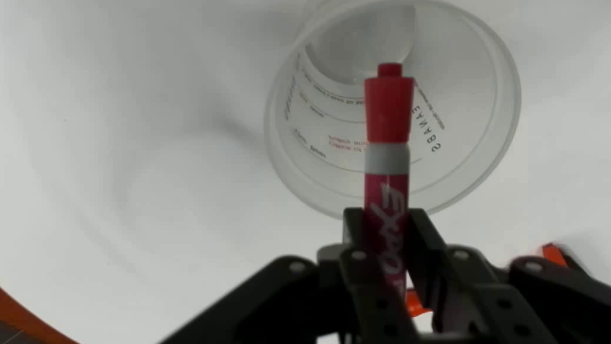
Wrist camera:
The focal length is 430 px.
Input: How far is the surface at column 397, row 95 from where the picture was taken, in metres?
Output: 0.151
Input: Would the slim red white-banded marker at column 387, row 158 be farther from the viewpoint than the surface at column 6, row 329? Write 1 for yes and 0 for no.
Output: 0
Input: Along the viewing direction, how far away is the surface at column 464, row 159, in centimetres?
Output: 18.0
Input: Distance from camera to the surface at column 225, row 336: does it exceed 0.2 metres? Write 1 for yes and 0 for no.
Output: 0
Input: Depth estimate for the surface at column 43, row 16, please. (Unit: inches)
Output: 9.6
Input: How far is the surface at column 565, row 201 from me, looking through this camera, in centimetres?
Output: 33.2
